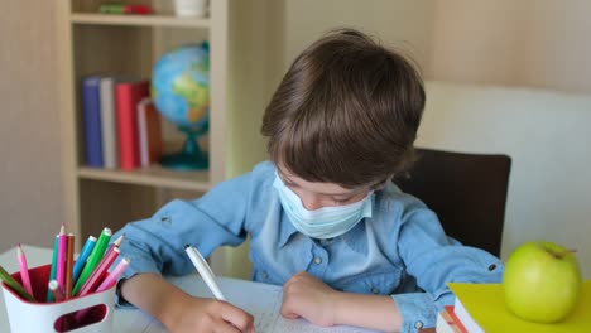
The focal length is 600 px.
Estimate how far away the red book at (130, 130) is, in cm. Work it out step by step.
Edges: (131, 82), (131, 170)
Actual size across the view ~ 25.3 cm
Size in the image = 170 - 82 = 88 px
Depth = focal length * actual size / size in the image = 600 * 25.3 / 88 = 172.5 cm
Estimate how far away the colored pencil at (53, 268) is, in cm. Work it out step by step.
Edges: (57, 234), (49, 302)
Actual size across the view ~ 7.5 cm
Size in the image = sqrt((57 - 49)**2 + (302 - 234)**2) = 68 px
Depth = focal length * actual size / size in the image = 600 * 7.5 / 68 = 66.2 cm
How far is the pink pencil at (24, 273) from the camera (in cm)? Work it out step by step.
Edges: (20, 243), (30, 295)
Actual size across the view ~ 5.8 cm
Size in the image = sqrt((30 - 20)**2 + (295 - 243)**2) = 53 px
Depth = focal length * actual size / size in the image = 600 * 5.8 / 53 = 65.7 cm
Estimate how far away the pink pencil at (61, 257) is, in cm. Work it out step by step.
Edges: (63, 224), (60, 289)
Actual size across the view ~ 7.1 cm
Size in the image = sqrt((63 - 60)**2 + (289 - 224)**2) = 65 px
Depth = focal length * actual size / size in the image = 600 * 7.1 / 65 = 65.5 cm
